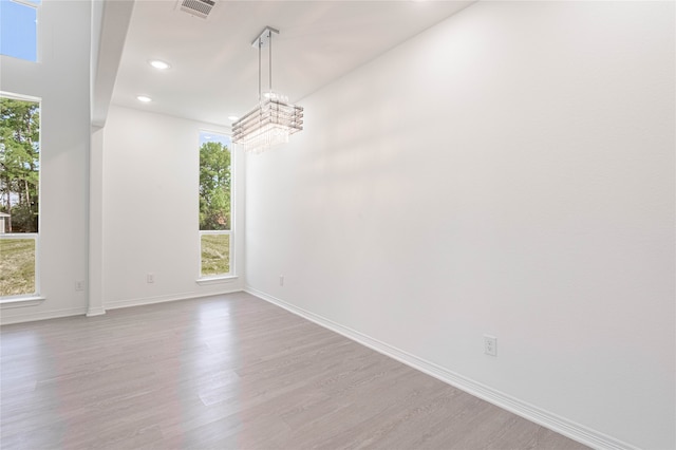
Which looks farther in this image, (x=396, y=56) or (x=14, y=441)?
(x=396, y=56)

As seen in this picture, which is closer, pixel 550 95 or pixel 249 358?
pixel 550 95

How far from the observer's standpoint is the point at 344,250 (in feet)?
11.3

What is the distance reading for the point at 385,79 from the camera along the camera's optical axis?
9.79 ft

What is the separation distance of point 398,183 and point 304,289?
1.92 metres

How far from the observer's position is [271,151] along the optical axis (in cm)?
469

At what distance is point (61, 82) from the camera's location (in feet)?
13.1

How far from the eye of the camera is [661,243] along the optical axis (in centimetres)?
156

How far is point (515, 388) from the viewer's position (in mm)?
2078

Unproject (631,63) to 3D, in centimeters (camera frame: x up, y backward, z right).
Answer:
(82, -165, 149)

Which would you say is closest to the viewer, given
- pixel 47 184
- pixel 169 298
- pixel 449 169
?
pixel 449 169

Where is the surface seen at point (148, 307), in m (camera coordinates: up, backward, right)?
(-1.13, -4.43, -2.59)

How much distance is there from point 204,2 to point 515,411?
3426mm

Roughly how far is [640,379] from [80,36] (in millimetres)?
6141

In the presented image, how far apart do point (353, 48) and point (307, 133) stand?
128cm

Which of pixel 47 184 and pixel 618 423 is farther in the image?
pixel 47 184

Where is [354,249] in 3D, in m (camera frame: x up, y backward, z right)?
(-0.26, -3.34, 0.17)

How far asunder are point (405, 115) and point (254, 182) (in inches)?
122

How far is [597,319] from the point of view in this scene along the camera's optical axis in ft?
5.75

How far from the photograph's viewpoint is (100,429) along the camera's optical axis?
1876mm

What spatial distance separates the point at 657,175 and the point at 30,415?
12.3ft

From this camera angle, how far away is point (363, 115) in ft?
10.6

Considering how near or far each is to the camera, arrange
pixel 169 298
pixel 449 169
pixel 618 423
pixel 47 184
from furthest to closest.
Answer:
pixel 169 298, pixel 47 184, pixel 449 169, pixel 618 423
